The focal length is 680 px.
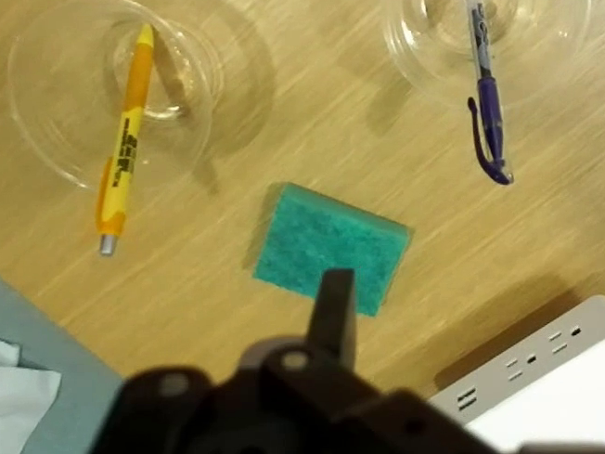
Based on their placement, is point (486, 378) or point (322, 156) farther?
point (322, 156)

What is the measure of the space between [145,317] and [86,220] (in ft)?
0.24

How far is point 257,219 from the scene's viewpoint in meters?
0.44

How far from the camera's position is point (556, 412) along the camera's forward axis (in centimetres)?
36.2

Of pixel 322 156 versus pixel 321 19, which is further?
pixel 322 156

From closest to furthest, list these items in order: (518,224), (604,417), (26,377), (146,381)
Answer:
1. (146,381)
2. (604,417)
3. (518,224)
4. (26,377)

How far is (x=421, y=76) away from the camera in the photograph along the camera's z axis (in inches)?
15.36

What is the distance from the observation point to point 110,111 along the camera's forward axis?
42.4 cm

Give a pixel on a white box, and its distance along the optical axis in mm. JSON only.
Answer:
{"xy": [580, 402], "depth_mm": 361}

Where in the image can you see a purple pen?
(482,49)

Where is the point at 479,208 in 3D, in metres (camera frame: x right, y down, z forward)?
(0.111, -0.012, 0.417)

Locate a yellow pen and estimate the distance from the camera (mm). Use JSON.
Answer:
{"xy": [127, 137], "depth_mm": 360}

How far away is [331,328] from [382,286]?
0.978 feet

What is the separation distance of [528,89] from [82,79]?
10.22 inches

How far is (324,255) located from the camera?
0.42 m

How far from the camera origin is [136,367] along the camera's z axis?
0.49 meters

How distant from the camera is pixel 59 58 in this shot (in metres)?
0.41

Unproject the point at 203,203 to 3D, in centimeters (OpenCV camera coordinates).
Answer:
(-6.0, -1.5, 44.0)

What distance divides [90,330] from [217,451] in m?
0.39

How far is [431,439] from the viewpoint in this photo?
87 mm
